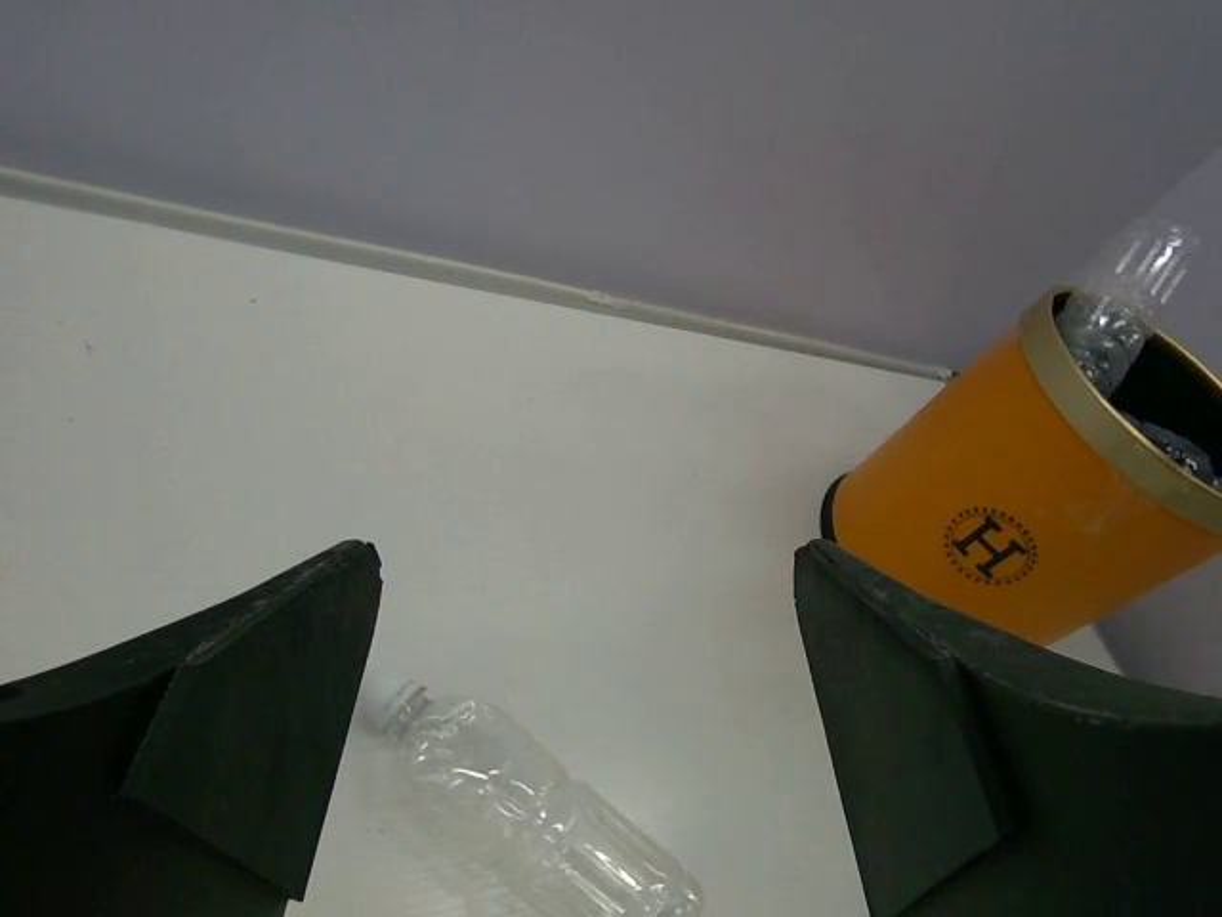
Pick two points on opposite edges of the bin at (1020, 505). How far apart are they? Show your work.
Real size ~ 20.3 cm
Opposite edges: (953, 382), (1142, 592)
Size in the image = sqrt((1142 - 953)**2 + (592 - 382)**2) = 283 px
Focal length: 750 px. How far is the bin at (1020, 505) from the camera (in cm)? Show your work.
Distance = focal length * real size / size in the image = 750 * 20.3 / 283 = 53.8 cm
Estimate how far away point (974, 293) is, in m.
0.899
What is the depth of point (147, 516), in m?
0.435
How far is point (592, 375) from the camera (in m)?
0.678
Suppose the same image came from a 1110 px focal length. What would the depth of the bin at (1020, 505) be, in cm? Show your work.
Distance = focal length * real size / size in the image = 1110 * 20.3 / 283 = 79.6 cm
